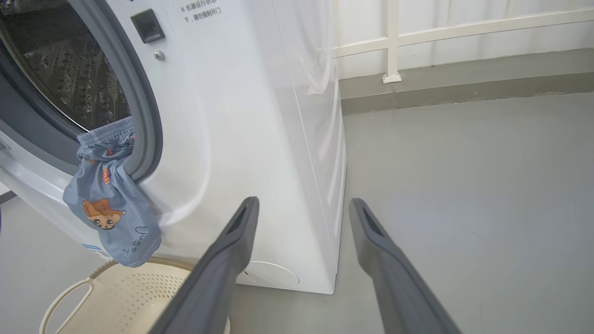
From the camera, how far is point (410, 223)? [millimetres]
approx. 490 mm

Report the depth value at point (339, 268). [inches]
approx. 17.7 in

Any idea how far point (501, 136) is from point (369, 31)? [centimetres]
approx. 55.1 cm

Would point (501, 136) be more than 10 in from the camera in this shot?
yes

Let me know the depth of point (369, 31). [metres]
approx. 0.816 m

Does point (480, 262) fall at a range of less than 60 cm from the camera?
yes

